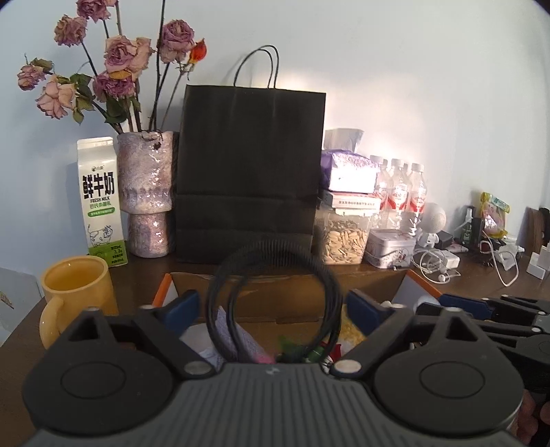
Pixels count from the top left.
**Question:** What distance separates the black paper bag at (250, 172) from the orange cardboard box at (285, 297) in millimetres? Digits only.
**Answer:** 228

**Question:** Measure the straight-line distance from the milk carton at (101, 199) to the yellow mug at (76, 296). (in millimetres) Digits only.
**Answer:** 214

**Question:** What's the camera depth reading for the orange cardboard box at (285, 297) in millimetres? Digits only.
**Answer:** 313

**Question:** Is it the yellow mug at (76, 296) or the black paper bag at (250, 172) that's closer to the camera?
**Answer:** yellow mug

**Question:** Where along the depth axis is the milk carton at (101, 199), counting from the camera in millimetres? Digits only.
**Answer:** 362

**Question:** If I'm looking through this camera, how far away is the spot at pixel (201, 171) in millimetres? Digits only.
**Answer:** 428

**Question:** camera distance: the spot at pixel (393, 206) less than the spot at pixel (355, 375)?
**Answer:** no

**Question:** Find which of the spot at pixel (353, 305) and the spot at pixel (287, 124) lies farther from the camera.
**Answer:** spot at pixel (287, 124)

